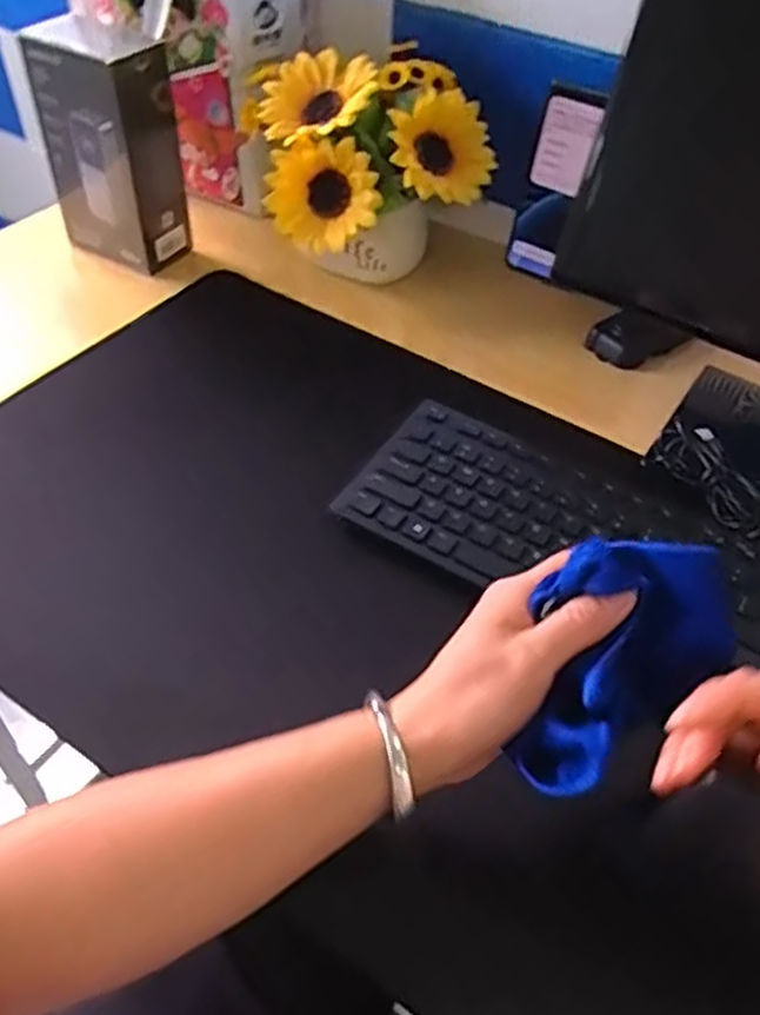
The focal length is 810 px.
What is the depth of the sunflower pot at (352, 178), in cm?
69.6
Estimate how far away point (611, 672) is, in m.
0.346
